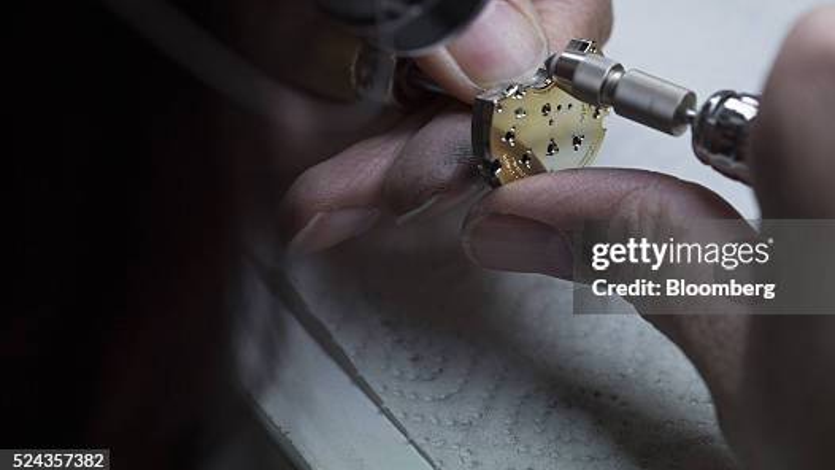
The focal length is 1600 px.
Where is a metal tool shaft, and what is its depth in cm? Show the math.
Location: (662, 105)
Edge pixels: (551, 57), (748, 143)
Size in the image = √((748 − 551)² + (143 − 57)²) = 215 px
True size ≈ 3.7 cm
Depth = focal length × true size / size in the image = 1600 × 3.7 / 215 = 27.5 cm
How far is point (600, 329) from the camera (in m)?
0.331
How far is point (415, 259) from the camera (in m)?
0.344
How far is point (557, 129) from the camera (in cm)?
30.9
